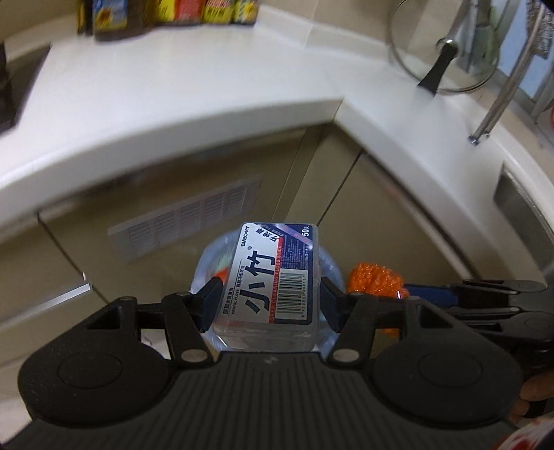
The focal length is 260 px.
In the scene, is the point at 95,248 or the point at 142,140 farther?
the point at 95,248

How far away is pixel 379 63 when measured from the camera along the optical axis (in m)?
0.575

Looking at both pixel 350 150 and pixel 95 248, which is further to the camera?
pixel 350 150

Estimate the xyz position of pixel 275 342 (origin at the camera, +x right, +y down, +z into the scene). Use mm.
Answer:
(2, 62, 120)

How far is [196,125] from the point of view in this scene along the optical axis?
0.212 metres

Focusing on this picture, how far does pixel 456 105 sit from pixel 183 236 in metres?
0.825

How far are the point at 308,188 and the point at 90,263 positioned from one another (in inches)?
14.80

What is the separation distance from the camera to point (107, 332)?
62 mm

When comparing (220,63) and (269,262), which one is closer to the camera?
(269,262)

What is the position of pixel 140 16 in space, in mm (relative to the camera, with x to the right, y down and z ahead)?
(-235, -368, 313)

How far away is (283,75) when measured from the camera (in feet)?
0.998

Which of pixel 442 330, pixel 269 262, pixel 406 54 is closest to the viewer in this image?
pixel 442 330

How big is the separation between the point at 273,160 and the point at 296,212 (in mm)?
179

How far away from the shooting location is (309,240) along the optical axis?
160mm

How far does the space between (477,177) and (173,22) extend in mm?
625

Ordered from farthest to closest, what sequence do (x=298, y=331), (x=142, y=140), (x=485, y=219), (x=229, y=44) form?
(x=229, y=44), (x=485, y=219), (x=142, y=140), (x=298, y=331)

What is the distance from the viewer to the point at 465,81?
0.539 m

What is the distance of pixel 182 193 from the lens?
0.301 meters

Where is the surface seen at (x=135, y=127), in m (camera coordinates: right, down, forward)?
(-0.110, -0.075, 0.180)

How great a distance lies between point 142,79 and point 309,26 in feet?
1.196

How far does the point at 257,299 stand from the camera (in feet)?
0.426

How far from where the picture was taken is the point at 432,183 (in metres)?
0.250

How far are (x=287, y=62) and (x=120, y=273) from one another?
0.411 metres
